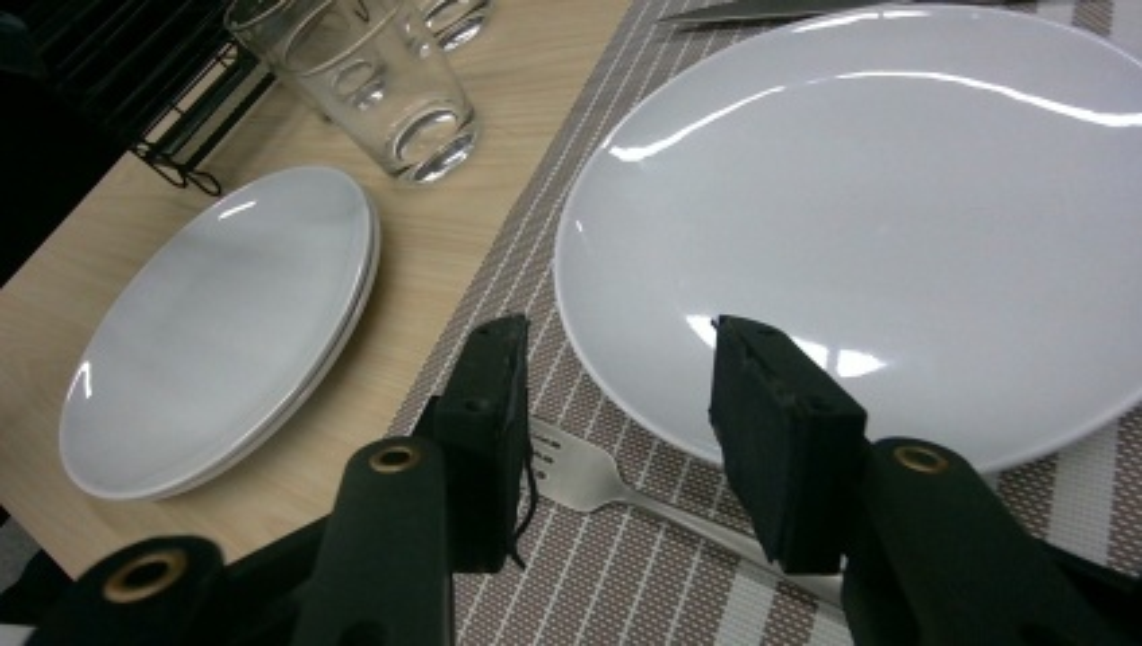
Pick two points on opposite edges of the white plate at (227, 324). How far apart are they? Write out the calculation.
Physical size ~ 19.4 cm
Edge pixels: (83, 489), (355, 187)
Apparent size = sqrt((355 - 83)**2 + (489 - 187)**2) = 406 px
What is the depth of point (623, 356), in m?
0.205
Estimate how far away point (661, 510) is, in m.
0.184
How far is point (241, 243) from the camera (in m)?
0.363
